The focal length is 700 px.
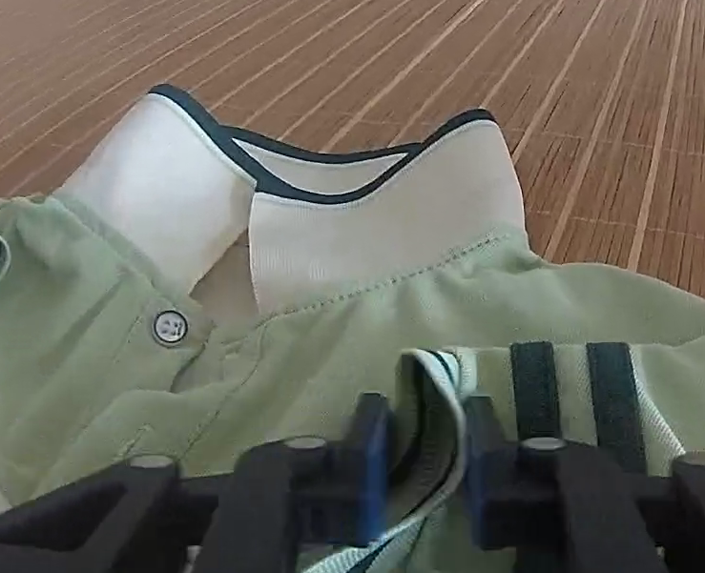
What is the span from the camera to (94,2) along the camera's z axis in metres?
0.62

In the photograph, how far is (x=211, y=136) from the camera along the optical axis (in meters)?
0.27

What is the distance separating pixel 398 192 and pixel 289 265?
0.05 metres

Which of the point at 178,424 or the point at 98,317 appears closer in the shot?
the point at 178,424

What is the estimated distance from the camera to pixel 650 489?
82 millimetres

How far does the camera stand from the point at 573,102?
31.7cm

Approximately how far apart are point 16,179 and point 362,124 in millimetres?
181

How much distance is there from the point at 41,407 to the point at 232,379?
0.06m

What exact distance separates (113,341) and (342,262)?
0.08 metres

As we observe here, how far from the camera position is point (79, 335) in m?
0.21

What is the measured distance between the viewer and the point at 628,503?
2.99 inches

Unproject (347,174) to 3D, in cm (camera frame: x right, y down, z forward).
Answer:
(-0.2, -4.4, 28.0)

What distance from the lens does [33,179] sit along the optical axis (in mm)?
333

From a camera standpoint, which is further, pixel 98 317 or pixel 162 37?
pixel 162 37

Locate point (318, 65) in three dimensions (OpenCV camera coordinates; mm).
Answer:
(-21, -128, 400)

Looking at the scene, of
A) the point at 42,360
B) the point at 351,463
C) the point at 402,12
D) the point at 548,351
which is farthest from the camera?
the point at 402,12

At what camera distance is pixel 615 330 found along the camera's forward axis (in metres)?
0.18

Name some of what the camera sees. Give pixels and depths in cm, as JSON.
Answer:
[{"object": "collar", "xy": [338, 195], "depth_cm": 26.4}]
